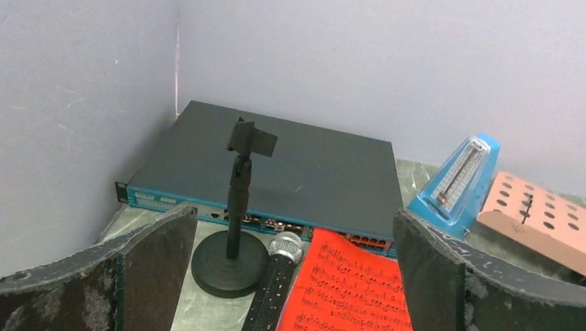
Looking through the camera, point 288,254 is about four hundred ninety-three millimetres away.
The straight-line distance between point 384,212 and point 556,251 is two hundred eighty-three millimetres.
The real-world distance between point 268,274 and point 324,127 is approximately four hundred thirteen millimetres.
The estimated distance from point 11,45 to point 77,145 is one hundred forty-nine millimetres.
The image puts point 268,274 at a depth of four hundred sixty-eight millimetres.
